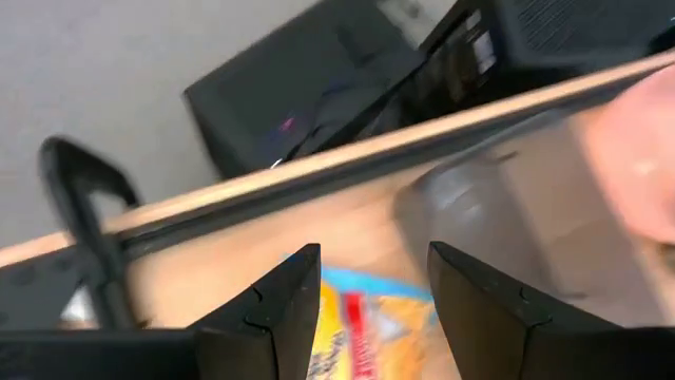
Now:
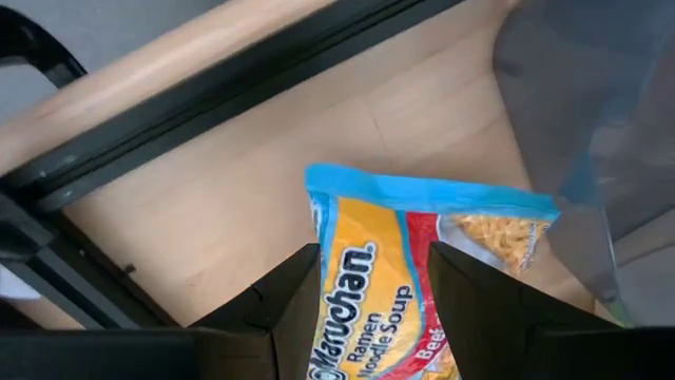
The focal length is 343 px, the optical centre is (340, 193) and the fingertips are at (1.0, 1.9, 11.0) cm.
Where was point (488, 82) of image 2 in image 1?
[393, 225]
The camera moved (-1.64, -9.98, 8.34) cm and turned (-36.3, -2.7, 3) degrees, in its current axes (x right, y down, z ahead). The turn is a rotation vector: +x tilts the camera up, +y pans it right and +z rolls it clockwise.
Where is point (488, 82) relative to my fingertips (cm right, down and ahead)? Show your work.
Same point in image 1: (393, 225)
Lens distortion: small
Corrected for the turn = (393, 225) rotated by (36.3, 2.7, -3) degrees = (416, -18)
Shift in y = -18 - 82 = -100 px
Pixels from centre = -18 - 193 = -211 px
Depth = (focal length * move down - pixels from centre * move ahead) / shift = (343 * (-9.98) - (-211) * 8.34) / (-100) = (-3423.14 - (-1759.74)) / (-100) = -1663.4 / (-100) = 16.6 cm
Right of the camera = (x - centre x) * depth / focal length = (488 - 340) * 16.6 / 343 = 7.2 cm
Down from the camera = (y - centre y) * depth / focal length = (82 - 193) * 16.6 / 343 = -5.4 cm
Offset = (right, down, depth) - fingertips = (7.2, -5.4, 16.6) - (1.0, 1.9, 11.0) = (6.2, -7.3, 5.6) cm
Would the fingertips close on that exact spot? no
